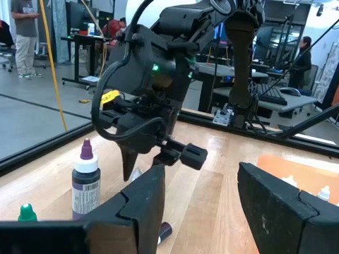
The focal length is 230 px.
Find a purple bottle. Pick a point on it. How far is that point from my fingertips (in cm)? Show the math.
Where the fingertips would meet: pixel (200, 169), depth ≈ 11.0 cm
Purple bottle: pixel (86, 185), depth ≈ 28.0 cm
Forward = object depth − fingertip depth = 28.0 − 11.0 = 17.0 cm
Right of the fingertips ≈ -12.3 cm
Down from the fingertips ≈ 4.9 cm
Distance = √(forward² + right² + down²) = √(17.0² + (-12.3)² + 4.9²) = 21.5 cm
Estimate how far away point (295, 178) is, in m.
0.44
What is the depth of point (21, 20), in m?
4.00
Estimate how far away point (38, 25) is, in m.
4.61
